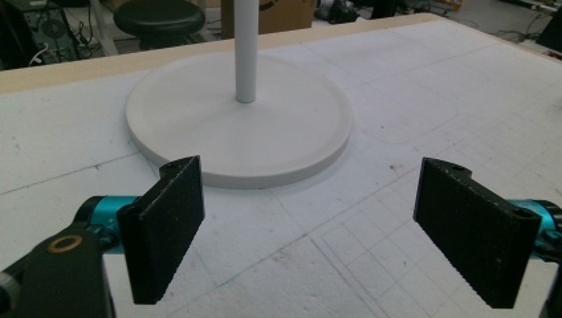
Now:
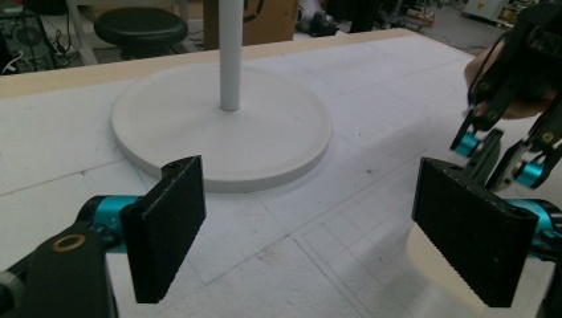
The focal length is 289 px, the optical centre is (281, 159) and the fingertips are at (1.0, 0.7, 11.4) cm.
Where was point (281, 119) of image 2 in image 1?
[299, 111]
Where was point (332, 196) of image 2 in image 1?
[352, 194]
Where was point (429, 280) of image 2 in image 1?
[459, 288]
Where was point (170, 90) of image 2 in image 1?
[185, 81]
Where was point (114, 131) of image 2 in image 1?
[128, 124]
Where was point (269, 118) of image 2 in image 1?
[286, 110]
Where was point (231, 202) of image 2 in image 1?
[246, 198]
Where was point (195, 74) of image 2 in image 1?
[210, 65]
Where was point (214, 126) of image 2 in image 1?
[228, 119]
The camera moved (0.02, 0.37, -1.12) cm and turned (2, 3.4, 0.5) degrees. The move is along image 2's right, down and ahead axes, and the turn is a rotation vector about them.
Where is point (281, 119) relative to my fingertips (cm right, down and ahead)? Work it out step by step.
In image 1: (299, 111)
Lens distortion: small
Without the rotation = (299, 111) rotated by (-2, -3.4, -0.5) degrees = (281, 121)
Disparity in y = 121 - 119 = 2 px, too small to triangulate
Depth: about 28.4 cm
Right of the camera = (x - centre x) * depth / focal length = (281 - 281) * 28.4 / 289 = 0.0 cm
Down from the camera = (y - centre y) * depth / focal length = (119 - 159) * 28.4 / 289 = -3.9 cm
Offset = (right, down, depth) - fingertips = (0.0, -3.9, 28.4) - (1.0, 0.7, 11.4) = (-1.0, -4.6, 17.0) cm
Would the fingertips close on that exact spot? no
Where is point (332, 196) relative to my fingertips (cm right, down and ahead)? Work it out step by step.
In image 1: (352, 194)
Lens distortion: small
Without the rotation = (352, 194) rotated by (-2, -3.4, -0.5) degrees = (335, 203)
Disparity in y = 203 - 196 = 7 px, too small to triangulate
Depth: about 22.9 cm
Right of the camera = (x - centre x) * depth / focal length = (332 - 281) * 22.9 / 289 = 4.0 cm
Down from the camera = (y - centre y) * depth / focal length = (196 - 159) * 22.9 / 289 = 2.9 cm
Offset = (right, down, depth) - fingertips = (4.0, 2.9, 22.9) - (1.0, 0.7, 11.4) = (3.0, 2.2, 11.5) cm
Would the fingertips close on that exact spot? no
